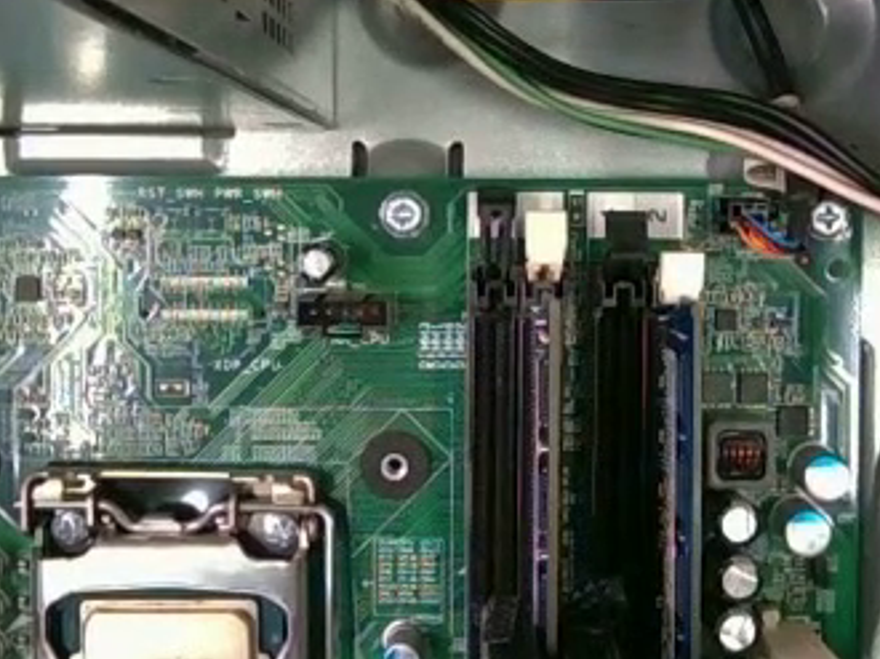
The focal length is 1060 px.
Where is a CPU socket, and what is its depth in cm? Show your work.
Position in the image: (185, 582)
Edge pixels: (34, 645), (341, 629)
Size in the image = √((341 − 34)² + (645 − 629)²) = 307 px
Physical size ≈ 5.1 cm
Depth = focal length × physical size / size in the image = 1060 × 5.1 / 307 = 17.6 cm
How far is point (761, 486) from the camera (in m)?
0.175
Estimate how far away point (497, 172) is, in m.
0.188
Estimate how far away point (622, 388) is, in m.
0.170
